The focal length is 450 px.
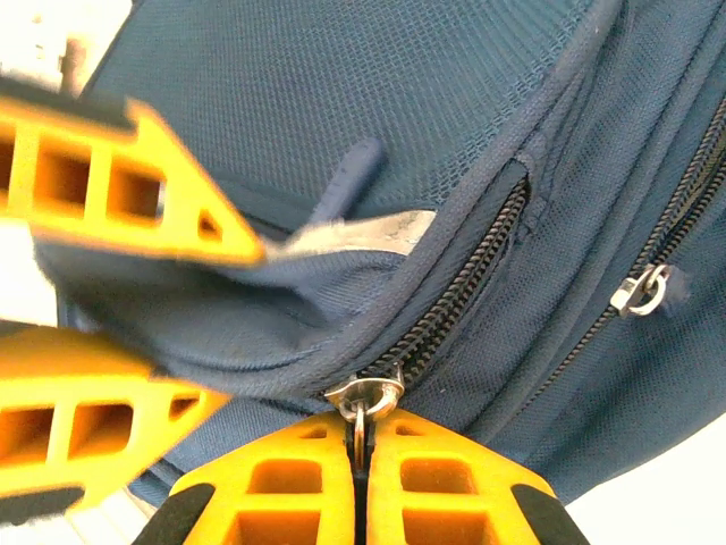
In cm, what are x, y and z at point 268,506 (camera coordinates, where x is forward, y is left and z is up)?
(5.8, 1.2, -3.1)

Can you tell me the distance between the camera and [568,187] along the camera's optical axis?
106mm

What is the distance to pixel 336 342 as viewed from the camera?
0.078m

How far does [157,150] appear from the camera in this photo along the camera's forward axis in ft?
0.273

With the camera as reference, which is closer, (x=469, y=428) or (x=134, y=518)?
(x=469, y=428)

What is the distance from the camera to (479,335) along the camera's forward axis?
10.7cm

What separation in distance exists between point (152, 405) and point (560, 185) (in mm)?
101

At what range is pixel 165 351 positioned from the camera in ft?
0.298

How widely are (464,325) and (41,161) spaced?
8.8cm

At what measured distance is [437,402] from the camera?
0.109m

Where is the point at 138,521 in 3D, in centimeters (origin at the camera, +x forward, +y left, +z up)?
(30.3, 15.1, -17.2)

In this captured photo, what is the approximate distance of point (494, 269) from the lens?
95 mm

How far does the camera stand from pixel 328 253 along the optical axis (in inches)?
3.57

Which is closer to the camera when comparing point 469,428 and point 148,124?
point 148,124

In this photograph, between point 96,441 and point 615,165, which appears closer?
point 96,441

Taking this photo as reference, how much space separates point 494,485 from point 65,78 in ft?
1.571

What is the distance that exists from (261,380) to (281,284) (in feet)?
0.083
